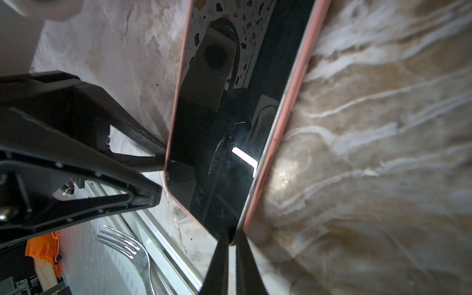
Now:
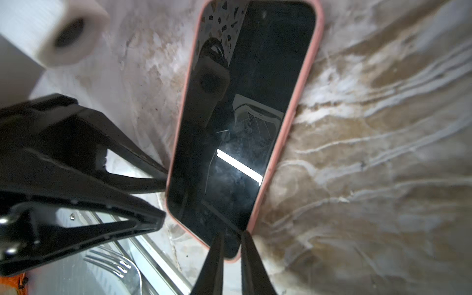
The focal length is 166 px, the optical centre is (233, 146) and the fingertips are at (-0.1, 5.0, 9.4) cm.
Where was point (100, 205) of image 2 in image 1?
[89, 172]
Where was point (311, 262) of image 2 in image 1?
[327, 250]
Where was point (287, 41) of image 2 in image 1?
out of view
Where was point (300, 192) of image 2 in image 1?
[314, 166]
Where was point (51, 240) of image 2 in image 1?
[45, 210]
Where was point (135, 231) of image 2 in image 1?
[130, 206]
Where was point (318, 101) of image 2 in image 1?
[338, 48]
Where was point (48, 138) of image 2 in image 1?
[45, 106]
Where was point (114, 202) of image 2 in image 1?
[103, 170]
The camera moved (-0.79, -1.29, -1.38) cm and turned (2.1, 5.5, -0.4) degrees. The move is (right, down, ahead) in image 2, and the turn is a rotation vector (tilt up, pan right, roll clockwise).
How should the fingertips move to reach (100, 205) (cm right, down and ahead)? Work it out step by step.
Match in image 1: (89, 172)
Lens distortion: small
With the camera's turn undone = (89, 172) rotated by (-2.1, -5.5, 0.4) degrees = (57, 180)
Shift in x = 57 - 100 = -43 px
Pixels from centre = 57 - 233 = -176 px
Depth = (focal length * move right - pixels from centre * move ahead) / shift = (166 * (-0.79) - (-176) * (-1.38)) / (-43) = (-131.14 - 242.88) / (-43) = -374.02 / (-43) = 8.7 cm
Right of the camera ≈ -7.0 cm
Down from the camera ≈ 2.9 cm
Offset = (right, down, depth) - fingertips = (-7.0, 2.9, 8.7) - (-0.1, 5.0, 9.4) = (-6.9, -2.1, -0.7) cm
If I closed now, would that point be between the fingertips? no
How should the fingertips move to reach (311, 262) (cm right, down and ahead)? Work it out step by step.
Match in image 1: (327, 250)
Lens distortion: small
With the camera's turn undone = (327, 250) rotated by (-2.1, -5.5, 0.4) degrees = (308, 254)
Shift in y = 254 - 262 = -8 px, too small to triangulate
Estimated depth ≈ 9.5 cm
Right of the camera ≈ 4.5 cm
Down from the camera ≈ 6.3 cm
Offset = (right, down, depth) - fingertips = (4.5, 6.3, 9.5) - (-0.1, 5.0, 9.4) = (4.6, 1.3, 0.1) cm
If I closed now, would that point be between the fingertips? maybe
